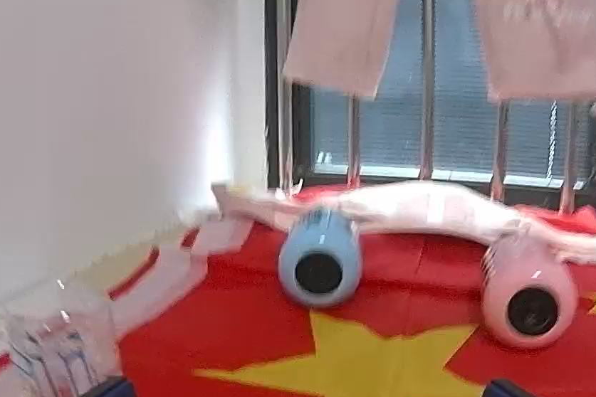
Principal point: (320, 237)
[request] Give three numbers, x, y, z, in cm: the position of the blue cup relative to the camera, with axes x right, y down, z forward.
[reply] 0.4, 0.3, 48.9
